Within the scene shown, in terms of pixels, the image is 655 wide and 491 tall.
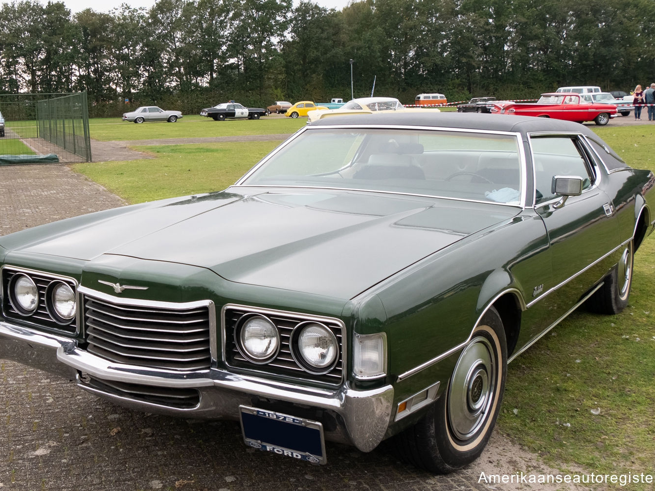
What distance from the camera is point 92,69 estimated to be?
72181mm

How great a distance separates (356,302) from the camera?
2122 millimetres

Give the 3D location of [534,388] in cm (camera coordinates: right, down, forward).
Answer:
(113, 78, 358)

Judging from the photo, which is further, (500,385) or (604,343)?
(604,343)

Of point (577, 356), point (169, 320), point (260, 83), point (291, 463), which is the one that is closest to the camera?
point (169, 320)

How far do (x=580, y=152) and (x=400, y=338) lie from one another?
9.50 ft

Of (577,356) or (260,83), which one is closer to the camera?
(577,356)

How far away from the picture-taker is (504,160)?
3.65 m

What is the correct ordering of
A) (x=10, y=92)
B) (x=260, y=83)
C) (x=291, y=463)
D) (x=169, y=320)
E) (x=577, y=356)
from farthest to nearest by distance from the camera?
(x=260, y=83) → (x=10, y=92) → (x=577, y=356) → (x=291, y=463) → (x=169, y=320)

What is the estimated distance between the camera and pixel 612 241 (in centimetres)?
428

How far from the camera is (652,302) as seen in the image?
5100mm

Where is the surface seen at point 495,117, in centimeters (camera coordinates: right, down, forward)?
(100, -76, 388)

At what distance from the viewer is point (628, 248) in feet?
16.0

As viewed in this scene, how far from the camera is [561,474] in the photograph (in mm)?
2714

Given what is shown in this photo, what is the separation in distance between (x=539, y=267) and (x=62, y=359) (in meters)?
2.19

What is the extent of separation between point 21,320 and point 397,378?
1761 millimetres

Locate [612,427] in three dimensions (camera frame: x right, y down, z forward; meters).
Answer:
(1.36, 0.87, 3.13)

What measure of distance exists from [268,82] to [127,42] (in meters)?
16.8

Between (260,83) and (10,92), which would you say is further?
(260,83)

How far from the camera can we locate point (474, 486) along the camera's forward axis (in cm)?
261

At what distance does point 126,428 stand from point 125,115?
175 feet

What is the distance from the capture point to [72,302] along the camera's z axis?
2.71 metres

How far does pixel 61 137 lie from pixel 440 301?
70.6 ft
